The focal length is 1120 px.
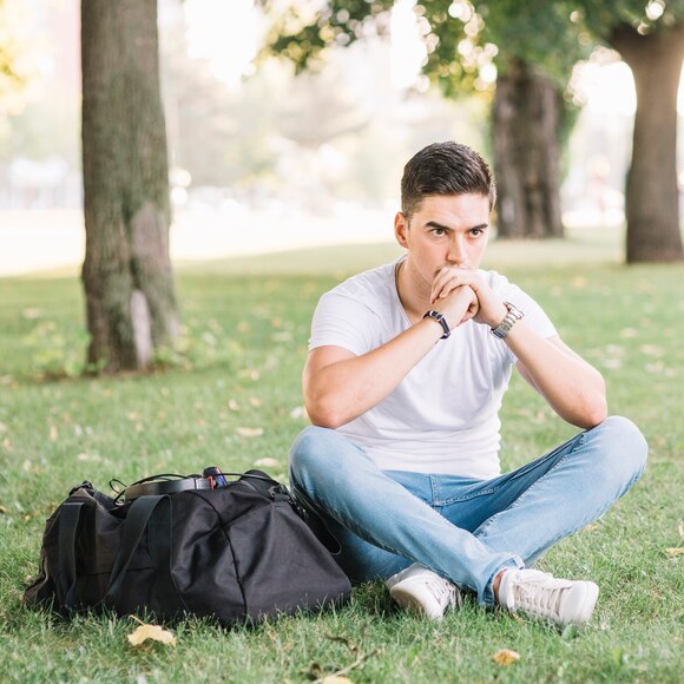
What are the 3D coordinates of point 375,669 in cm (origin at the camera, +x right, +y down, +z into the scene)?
(9, 89, 305)

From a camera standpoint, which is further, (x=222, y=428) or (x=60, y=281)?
(x=60, y=281)

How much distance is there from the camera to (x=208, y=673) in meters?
3.04

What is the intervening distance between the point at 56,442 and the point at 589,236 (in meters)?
26.7

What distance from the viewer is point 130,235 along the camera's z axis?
8572mm

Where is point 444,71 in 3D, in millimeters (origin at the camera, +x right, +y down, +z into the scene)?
(1542, -4091, 16864)

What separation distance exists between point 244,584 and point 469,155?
1.56m

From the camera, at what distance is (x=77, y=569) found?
3.50m

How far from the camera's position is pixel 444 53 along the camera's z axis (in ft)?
51.8

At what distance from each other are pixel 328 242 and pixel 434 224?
28887 millimetres

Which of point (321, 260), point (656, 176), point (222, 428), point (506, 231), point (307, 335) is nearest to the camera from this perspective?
point (222, 428)

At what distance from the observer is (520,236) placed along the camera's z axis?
91.6 ft

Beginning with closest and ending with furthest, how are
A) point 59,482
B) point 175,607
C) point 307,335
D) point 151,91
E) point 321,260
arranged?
point 175,607, point 59,482, point 151,91, point 307,335, point 321,260

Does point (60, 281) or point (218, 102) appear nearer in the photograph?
point (60, 281)

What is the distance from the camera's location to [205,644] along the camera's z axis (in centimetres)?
322

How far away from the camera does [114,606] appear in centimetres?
341

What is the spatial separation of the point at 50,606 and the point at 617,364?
6100 mm

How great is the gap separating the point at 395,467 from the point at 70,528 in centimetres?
109

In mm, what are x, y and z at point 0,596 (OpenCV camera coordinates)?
(-1160, 863, 3814)

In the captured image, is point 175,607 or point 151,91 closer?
point 175,607

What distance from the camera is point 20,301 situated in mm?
15347

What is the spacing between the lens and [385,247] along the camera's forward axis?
28.8 m

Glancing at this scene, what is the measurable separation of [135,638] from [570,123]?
33.8 metres
